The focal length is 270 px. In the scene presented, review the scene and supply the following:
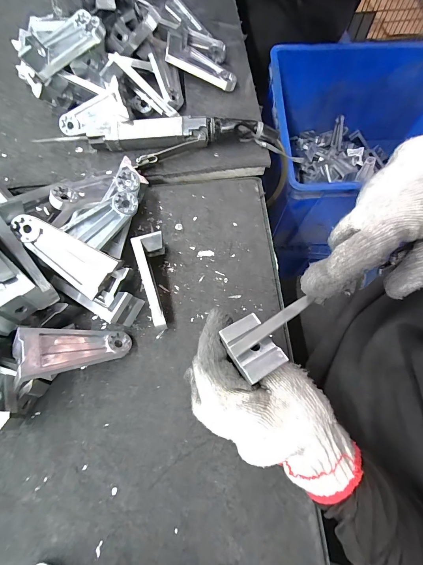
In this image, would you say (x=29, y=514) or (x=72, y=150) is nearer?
(x=29, y=514)

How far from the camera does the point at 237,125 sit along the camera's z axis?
0.33 meters

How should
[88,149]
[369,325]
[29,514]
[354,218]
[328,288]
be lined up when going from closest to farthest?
[328,288], [354,218], [29,514], [369,325], [88,149]

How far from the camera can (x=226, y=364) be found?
20.0 centimetres

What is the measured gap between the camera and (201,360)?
202 mm

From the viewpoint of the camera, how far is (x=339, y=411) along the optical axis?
0.975ft

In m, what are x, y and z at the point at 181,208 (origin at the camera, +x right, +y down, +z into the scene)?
(-0.037, -0.090, 0.332)

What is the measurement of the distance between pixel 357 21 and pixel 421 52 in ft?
2.65

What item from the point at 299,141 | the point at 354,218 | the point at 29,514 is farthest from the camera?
the point at 299,141

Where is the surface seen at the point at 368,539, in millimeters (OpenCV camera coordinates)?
(106, 172, 184)

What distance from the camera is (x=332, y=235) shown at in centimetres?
23.8

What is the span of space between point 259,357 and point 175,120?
293 millimetres

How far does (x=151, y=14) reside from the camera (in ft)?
1.04

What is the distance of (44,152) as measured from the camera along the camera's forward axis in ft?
1.15

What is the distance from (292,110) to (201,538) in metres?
0.99

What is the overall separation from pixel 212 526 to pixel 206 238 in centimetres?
28.0

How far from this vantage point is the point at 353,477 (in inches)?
7.67

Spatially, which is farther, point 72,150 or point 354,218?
point 72,150

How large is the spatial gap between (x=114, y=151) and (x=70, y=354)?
9.91 inches

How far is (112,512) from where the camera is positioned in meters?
0.24

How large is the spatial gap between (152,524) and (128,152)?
0.40 metres

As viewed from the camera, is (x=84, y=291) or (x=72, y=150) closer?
(x=84, y=291)

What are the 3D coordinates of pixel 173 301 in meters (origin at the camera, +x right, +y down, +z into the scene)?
(-0.042, 0.021, 0.300)
